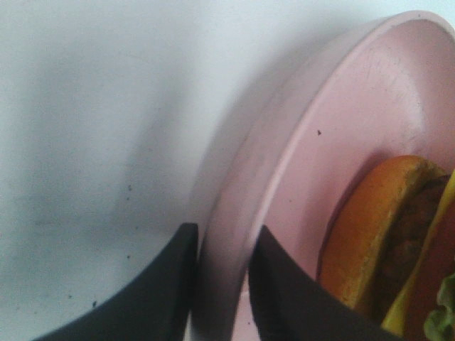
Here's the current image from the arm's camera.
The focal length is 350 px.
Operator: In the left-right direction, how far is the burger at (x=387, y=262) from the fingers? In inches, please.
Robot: right 2.5 in
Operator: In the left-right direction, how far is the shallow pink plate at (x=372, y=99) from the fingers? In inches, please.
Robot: right 2.5 in
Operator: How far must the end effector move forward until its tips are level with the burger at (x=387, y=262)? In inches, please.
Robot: 0.6 in
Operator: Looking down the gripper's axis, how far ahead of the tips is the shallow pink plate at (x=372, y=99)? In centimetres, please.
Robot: 5.4 cm
